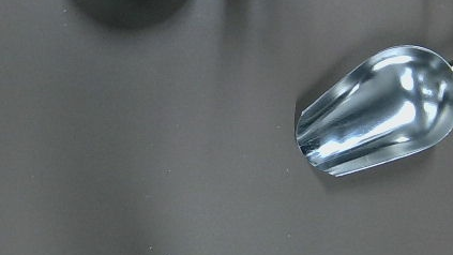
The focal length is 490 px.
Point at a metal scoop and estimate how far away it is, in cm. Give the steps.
Location: (396, 105)
Endpoints: (402, 46), (434, 144)
Size in pixels = √((434 − 402)² + (144 − 46)²) = 103 px
True size ≈ 9.4 cm
Depth = focal length × true size ÷ size in pixels = 490 × 9.4 ÷ 103 = 44.7 cm
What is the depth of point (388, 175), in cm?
48.2
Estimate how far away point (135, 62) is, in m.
0.488
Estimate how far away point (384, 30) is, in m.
0.493
